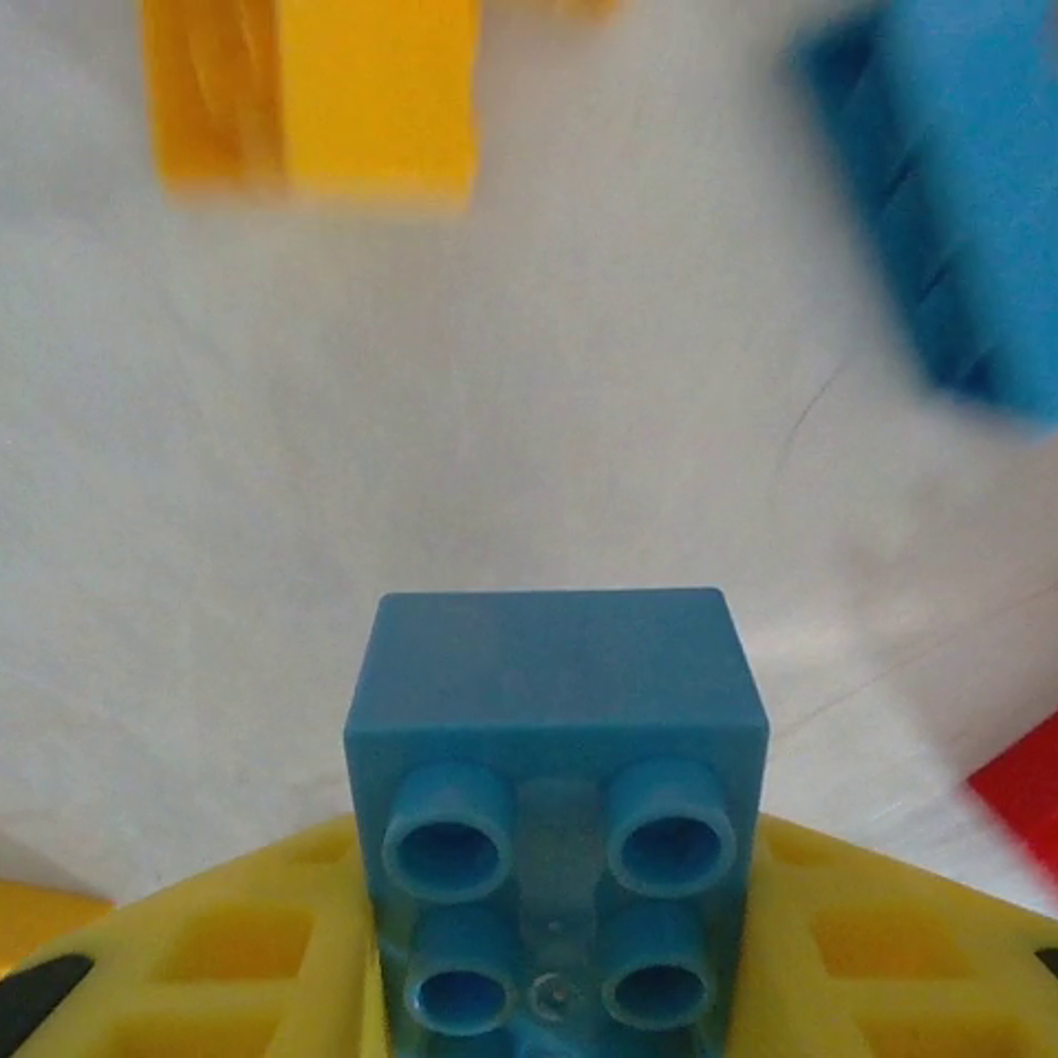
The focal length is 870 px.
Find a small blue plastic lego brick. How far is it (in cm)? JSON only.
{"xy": [558, 748], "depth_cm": 6.6}
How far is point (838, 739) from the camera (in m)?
0.17
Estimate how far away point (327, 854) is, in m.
0.08
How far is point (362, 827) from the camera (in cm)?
6.9
